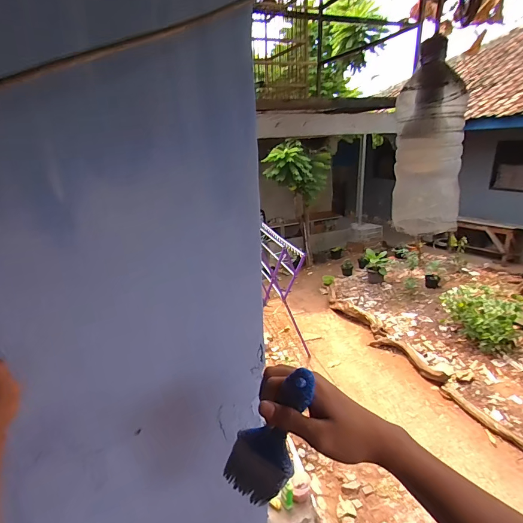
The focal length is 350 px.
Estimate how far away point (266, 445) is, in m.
0.373
